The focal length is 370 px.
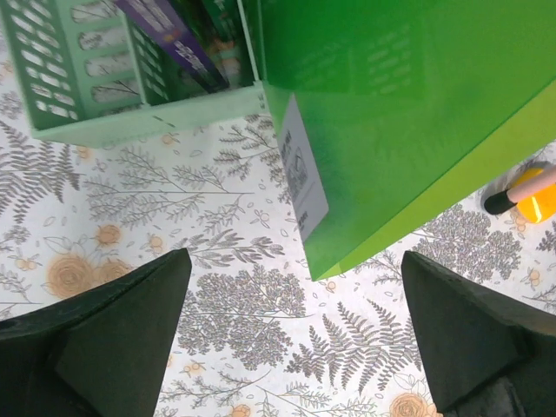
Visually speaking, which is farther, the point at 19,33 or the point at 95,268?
the point at 95,268

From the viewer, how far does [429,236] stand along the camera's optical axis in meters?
0.36

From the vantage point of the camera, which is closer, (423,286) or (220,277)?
(423,286)

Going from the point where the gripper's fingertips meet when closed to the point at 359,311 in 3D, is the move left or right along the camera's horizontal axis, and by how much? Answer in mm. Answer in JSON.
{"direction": "right", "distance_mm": 75}

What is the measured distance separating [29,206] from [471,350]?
1.292 feet

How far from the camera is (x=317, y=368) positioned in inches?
14.78

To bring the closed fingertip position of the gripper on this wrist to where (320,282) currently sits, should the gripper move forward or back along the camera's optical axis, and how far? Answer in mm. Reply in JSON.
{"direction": "forward", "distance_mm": 219}

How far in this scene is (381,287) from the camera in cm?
36.9

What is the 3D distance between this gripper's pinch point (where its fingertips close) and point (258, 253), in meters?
0.22

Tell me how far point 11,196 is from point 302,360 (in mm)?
320

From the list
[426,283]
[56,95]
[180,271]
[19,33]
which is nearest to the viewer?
[426,283]

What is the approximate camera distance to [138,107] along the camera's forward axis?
351mm

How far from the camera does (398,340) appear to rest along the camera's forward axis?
0.37m

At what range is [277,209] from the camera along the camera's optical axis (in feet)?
1.19

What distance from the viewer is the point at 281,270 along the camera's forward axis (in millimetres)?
367

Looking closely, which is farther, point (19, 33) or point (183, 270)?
point (19, 33)

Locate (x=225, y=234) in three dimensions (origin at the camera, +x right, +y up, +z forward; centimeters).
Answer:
(-5.0, -2.6, 36.4)

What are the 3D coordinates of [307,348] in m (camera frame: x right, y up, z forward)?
(0.030, -0.142, 0.374)

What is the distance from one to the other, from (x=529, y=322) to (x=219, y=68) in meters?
0.31

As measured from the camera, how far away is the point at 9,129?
35.6 cm

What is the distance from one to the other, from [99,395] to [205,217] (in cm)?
28.2

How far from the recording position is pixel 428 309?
115mm

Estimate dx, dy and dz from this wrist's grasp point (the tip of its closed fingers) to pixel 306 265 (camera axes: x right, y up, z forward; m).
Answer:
(0.022, -0.036, 0.218)

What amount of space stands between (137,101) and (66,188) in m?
0.11

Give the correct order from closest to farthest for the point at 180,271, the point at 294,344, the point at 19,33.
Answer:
the point at 180,271
the point at 19,33
the point at 294,344

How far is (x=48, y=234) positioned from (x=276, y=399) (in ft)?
0.90

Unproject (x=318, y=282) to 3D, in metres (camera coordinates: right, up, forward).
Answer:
(0.040, -0.074, 0.368)
